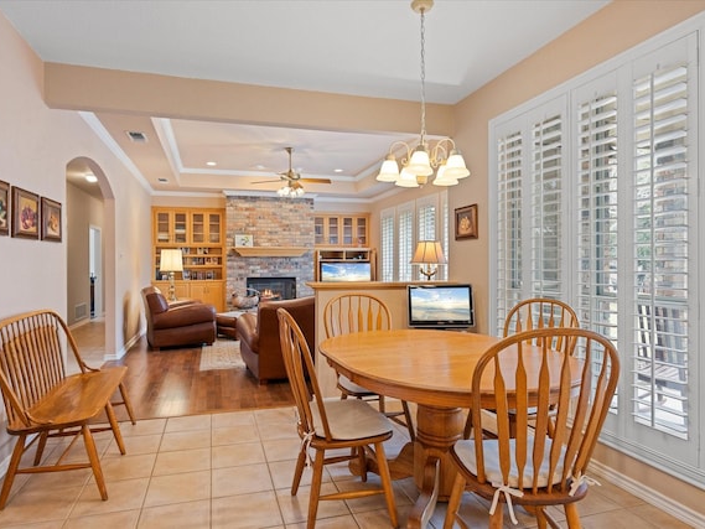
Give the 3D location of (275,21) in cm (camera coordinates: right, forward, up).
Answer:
(-46, 254, 146)

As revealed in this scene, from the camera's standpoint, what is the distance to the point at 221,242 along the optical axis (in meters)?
8.63

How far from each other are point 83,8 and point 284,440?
2.91 m

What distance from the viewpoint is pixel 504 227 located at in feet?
10.8

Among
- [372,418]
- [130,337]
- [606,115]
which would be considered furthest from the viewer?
[130,337]

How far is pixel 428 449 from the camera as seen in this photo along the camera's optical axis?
2.12m

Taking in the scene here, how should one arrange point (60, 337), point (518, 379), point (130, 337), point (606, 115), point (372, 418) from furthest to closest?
point (130, 337), point (60, 337), point (606, 115), point (372, 418), point (518, 379)

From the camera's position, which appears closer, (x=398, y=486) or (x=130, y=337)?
(x=398, y=486)

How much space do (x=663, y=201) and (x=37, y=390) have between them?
11.6 feet

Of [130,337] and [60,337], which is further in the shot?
[130,337]

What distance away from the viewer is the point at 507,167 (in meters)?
3.25

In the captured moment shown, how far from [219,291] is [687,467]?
7.72 metres

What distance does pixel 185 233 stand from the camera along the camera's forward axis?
27.6 ft

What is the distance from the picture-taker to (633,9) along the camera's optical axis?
7.62 feet

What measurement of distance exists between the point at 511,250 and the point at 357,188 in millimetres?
5341

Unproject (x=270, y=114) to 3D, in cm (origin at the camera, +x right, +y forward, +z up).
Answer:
(-67, 346, 123)

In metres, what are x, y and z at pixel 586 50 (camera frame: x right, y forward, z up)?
(1.41, 2.61, 1.29)

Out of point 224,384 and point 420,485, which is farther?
point 224,384

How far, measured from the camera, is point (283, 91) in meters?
3.49

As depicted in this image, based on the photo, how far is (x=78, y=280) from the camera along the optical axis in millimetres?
7996

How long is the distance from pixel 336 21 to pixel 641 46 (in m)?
1.66

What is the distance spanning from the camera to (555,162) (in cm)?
280

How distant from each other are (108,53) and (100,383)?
2.23 m
